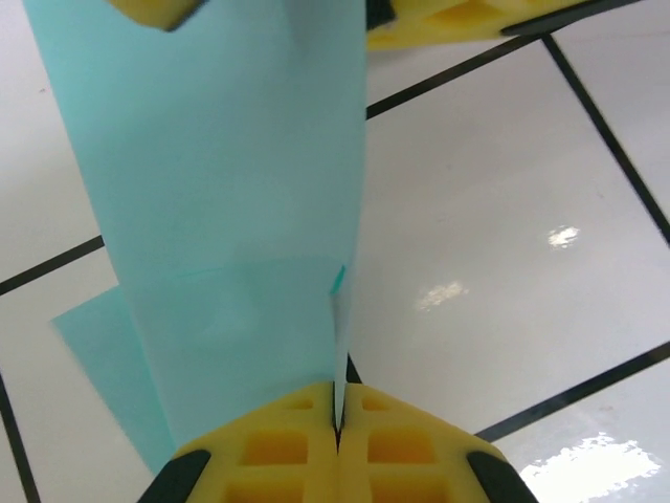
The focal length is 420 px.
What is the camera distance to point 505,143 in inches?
4.92

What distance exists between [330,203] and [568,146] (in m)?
0.07

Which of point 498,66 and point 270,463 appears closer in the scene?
point 270,463

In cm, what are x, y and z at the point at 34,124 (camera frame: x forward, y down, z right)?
(13.7, -4.3, -10.0)

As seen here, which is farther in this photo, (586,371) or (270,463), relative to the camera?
(586,371)

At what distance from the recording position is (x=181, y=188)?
125mm

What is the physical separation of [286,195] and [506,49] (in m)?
0.08

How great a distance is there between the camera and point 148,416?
12.1 cm

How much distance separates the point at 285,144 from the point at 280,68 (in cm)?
2.5

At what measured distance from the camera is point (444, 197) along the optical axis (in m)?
0.12

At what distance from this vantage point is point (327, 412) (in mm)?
76

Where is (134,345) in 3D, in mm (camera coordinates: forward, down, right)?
(124, 28, -60)

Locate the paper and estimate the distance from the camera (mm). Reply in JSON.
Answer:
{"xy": [230, 199], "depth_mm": 126}

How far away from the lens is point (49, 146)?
0.445 feet

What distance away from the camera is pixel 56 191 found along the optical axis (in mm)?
133

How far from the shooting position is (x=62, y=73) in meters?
0.14

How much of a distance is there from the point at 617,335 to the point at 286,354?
0.306 ft
